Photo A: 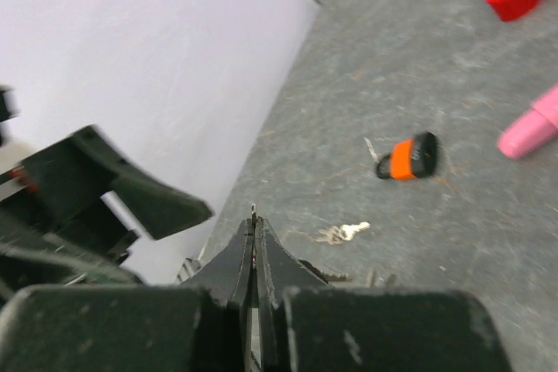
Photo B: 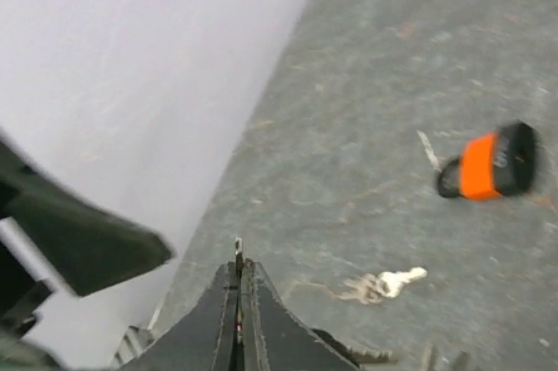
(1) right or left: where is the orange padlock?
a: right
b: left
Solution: a
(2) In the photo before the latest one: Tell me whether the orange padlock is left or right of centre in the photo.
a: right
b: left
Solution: a
